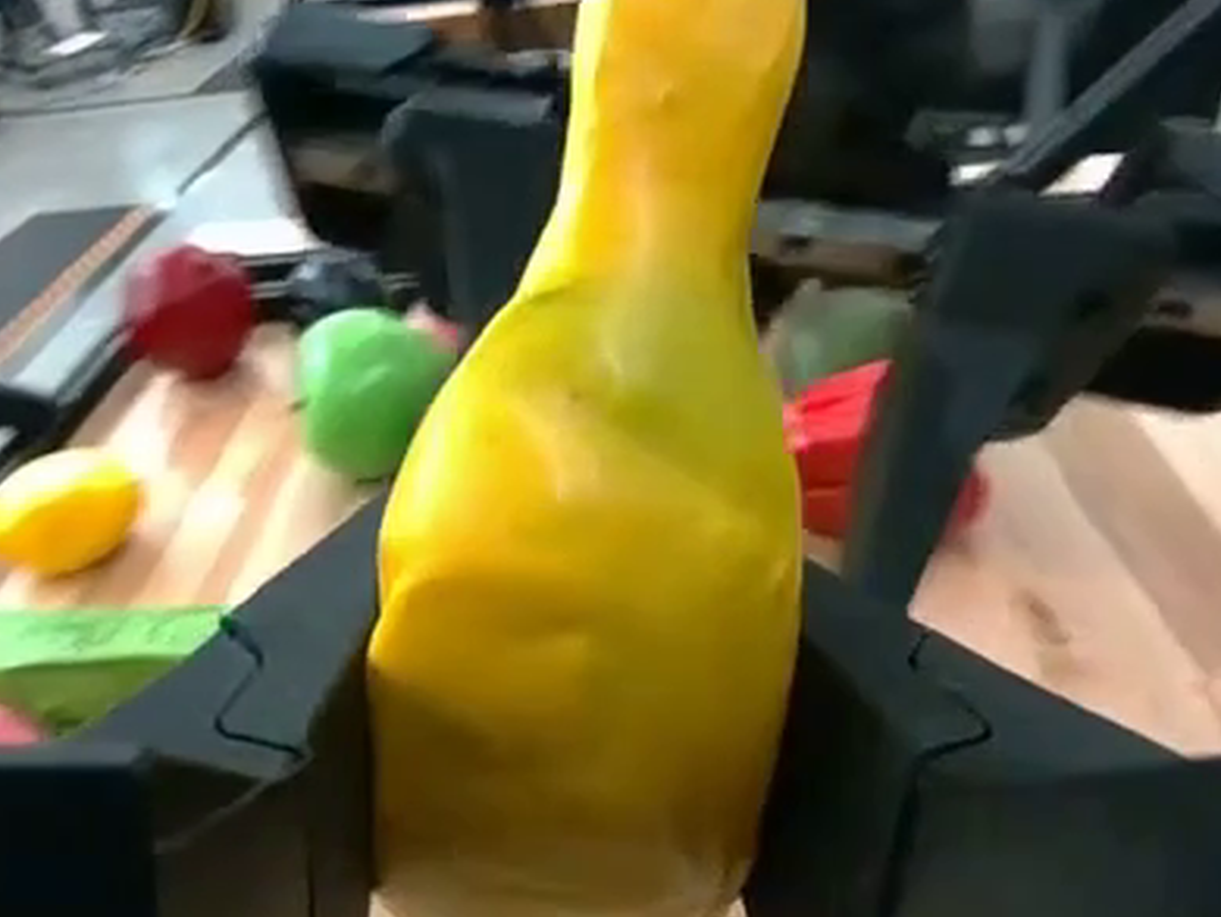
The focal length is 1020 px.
- The yellow fruit seen at (57, 521): how wide? Round it.
- 6 cm.
